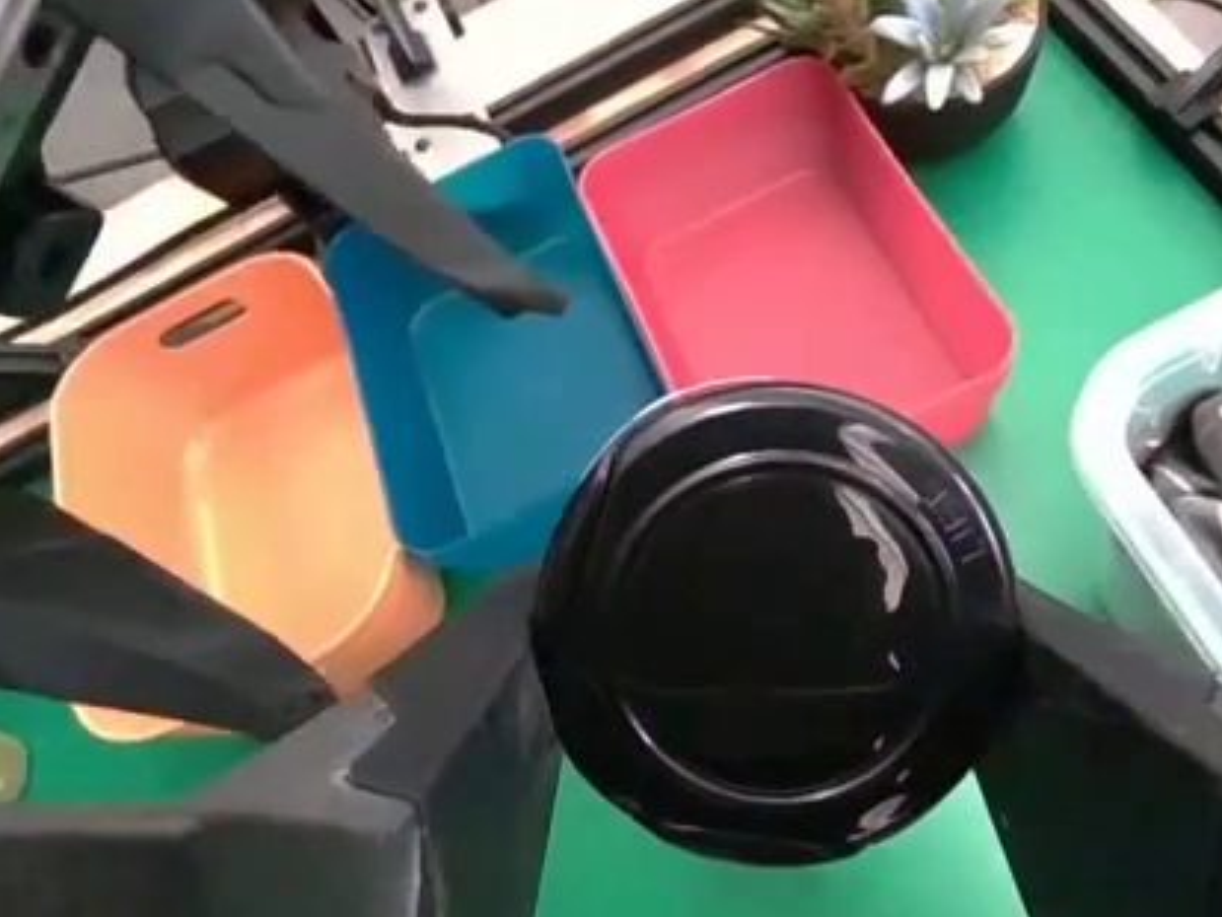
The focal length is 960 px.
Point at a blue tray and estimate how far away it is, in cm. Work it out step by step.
Pixel: (501, 394)
Edge pixels: (367, 416), (623, 308)
Size in the image = √((623 − 367)² + (416 − 308)²) = 278 px
Physical size ≈ 13.7 cm
Depth = focal length × physical size ÷ size in the image = 960 × 13.7 ÷ 278 = 47.3 cm
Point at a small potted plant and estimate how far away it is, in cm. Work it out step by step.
Pixel: (903, 1)
Edge pixels: (761, 8), (1036, 53)
Size in the image = √((1036 − 761)² + (53 − 8)²) = 279 px
Physical size ≈ 12.1 cm
Depth = focal length × physical size ÷ size in the image = 960 × 12.1 ÷ 279 = 41.6 cm
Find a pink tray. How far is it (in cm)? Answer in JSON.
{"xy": [797, 276], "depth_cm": 46.9}
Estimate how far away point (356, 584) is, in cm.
45.9
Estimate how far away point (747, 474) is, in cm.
8.8
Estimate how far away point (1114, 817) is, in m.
0.07
